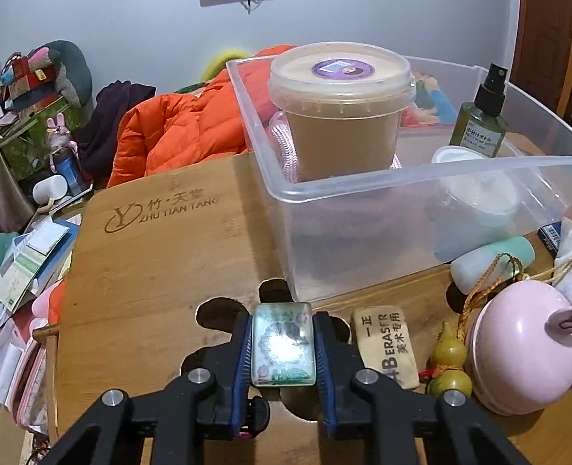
Q1. What's nearer the camera in this picture, the spot at (54, 112) or the spot at (142, 339)? Format: JSON
A1. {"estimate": "spot at (142, 339)"}

Q2. Guess how far the spot at (436, 357) is from the lens. Answer in millimetres. Format: JSON
A2. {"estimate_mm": 102}

Q3. Does the camera see the spot at (65, 417) from a shorter distance than the spot at (45, 257)? Format: JSON
A3. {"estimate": true}

Q4. how far past the spot at (251, 452) is the spot at (202, 39), depth-wise
Answer in millimetres. Format: JSON
A4. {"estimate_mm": 1241}

